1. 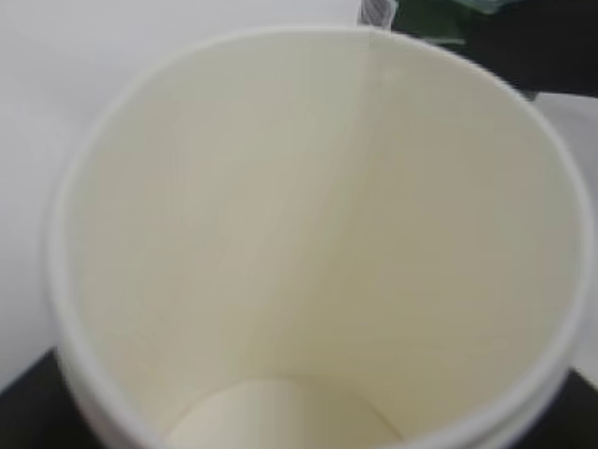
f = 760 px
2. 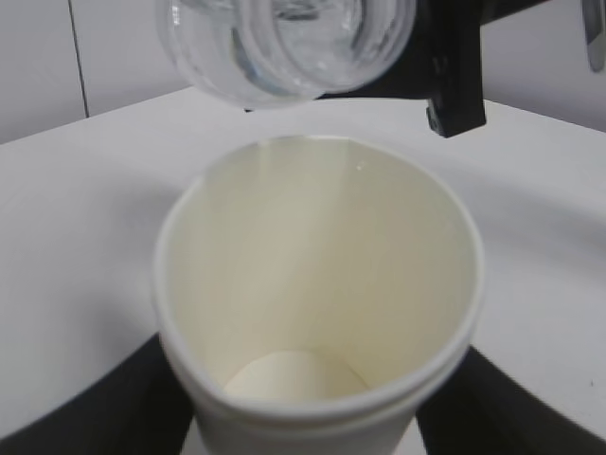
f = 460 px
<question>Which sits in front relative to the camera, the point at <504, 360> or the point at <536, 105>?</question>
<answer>That would be the point at <504, 360>.</answer>
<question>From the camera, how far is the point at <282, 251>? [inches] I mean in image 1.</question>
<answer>I'd say 5.5 inches.</answer>
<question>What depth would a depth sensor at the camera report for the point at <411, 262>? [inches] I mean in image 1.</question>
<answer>5.2 inches from the camera.</answer>
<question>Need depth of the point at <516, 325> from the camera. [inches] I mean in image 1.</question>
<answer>Somewhere near 4.2 inches.</answer>
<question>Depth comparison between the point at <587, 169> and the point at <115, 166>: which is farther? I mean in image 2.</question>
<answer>I think the point at <587, 169>.</answer>
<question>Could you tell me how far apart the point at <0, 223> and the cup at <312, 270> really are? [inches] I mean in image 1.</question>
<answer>roughly 5.2 inches</answer>
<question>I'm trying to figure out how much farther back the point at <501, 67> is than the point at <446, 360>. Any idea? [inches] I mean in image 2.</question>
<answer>by 20.1 inches</answer>
